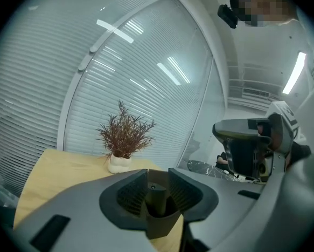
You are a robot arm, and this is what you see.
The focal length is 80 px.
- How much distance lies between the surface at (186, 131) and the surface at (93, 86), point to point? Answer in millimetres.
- Approximately 910 mm
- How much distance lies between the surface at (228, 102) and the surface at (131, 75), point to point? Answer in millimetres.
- Approximately 3596 mm
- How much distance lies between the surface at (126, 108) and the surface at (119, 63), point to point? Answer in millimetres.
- Approximately 239 mm
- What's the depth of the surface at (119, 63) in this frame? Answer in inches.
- Approximately 13.5 in
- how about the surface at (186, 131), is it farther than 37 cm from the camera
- Yes
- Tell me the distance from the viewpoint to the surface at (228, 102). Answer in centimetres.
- Approximately 244.0 cm
